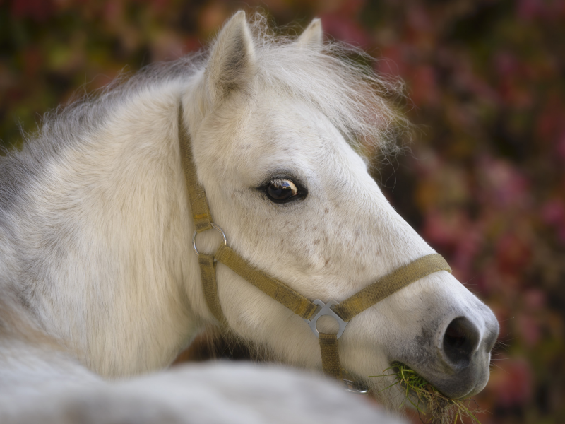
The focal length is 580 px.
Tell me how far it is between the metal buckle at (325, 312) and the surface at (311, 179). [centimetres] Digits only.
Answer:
15.6
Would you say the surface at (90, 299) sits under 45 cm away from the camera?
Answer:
Nope
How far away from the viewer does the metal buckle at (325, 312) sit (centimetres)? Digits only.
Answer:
68.2
